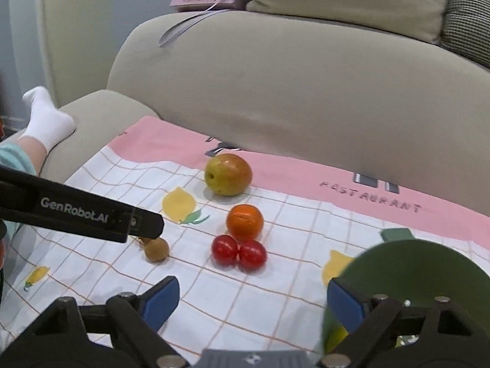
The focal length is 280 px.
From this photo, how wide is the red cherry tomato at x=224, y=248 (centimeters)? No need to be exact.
3

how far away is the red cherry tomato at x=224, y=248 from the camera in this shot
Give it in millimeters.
301

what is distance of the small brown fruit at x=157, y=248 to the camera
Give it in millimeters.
300

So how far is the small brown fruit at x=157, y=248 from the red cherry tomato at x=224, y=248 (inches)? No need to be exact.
3

